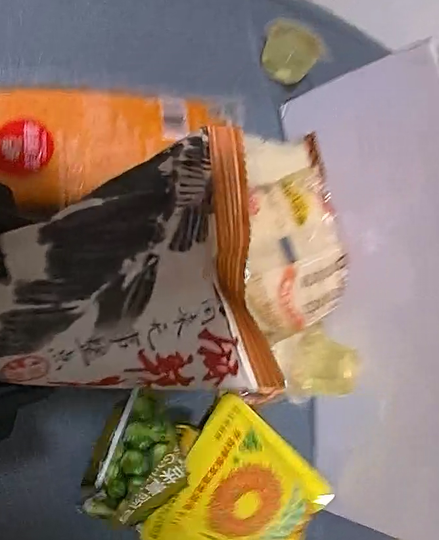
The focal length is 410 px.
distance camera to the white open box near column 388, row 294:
206 mm
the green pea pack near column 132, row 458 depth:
155 mm
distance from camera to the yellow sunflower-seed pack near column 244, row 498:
199 mm
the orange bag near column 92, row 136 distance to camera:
160 mm
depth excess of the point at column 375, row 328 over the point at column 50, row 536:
66 mm
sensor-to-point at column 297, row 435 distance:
244 mm
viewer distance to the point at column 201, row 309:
87 mm
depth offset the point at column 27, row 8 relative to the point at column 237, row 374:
72 mm
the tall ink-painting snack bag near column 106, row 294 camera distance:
85 mm
